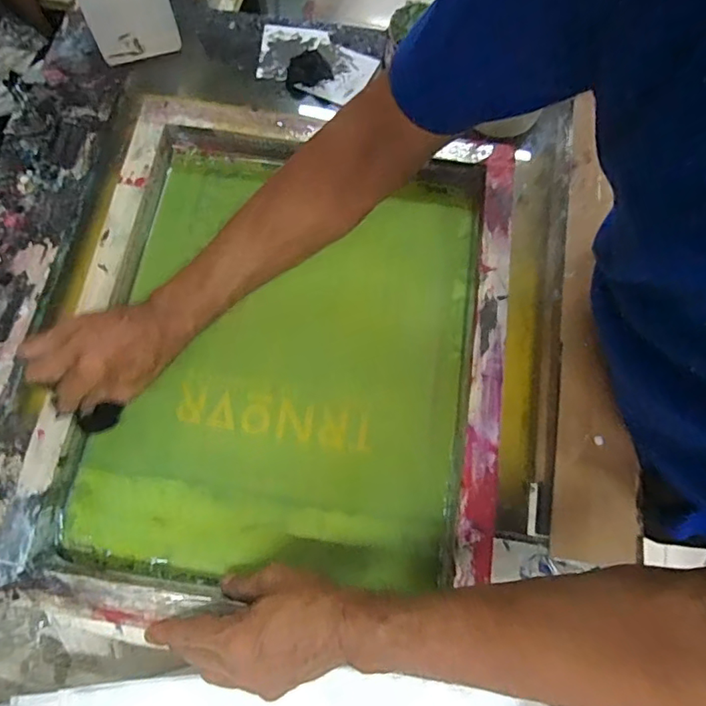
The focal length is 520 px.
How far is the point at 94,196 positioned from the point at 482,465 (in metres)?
0.493

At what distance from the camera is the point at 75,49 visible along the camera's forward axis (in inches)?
23.65

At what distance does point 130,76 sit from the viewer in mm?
608

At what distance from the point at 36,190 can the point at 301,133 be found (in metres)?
0.299

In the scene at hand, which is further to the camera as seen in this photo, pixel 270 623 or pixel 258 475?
pixel 258 475

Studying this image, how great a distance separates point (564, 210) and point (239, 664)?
53.4 centimetres

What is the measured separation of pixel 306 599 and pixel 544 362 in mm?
329

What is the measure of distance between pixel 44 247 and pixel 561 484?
1.875 ft

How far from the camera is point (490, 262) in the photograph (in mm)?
518

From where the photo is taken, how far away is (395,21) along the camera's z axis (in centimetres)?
60.0

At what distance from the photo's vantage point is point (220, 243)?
1.423 feet

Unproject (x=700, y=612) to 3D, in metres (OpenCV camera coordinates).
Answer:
(0.171, 0.128, 0.275)

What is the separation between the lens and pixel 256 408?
503 millimetres

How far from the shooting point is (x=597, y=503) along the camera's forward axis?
0.492 meters

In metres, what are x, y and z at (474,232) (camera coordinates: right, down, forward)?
(0.130, -0.131, 0.568)

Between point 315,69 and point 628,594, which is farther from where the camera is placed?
point 315,69

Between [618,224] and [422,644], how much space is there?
0.287m

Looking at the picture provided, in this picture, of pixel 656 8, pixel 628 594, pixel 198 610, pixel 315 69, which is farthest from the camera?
pixel 315 69

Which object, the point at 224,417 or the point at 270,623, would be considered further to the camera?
the point at 224,417

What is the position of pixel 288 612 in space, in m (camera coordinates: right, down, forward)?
(-0.047, 0.185, 0.380)

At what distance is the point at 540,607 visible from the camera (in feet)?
1.069

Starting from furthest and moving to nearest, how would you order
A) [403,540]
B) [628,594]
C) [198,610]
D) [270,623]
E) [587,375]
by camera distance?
[587,375] → [403,540] → [198,610] → [270,623] → [628,594]

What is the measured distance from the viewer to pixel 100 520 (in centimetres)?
46.5
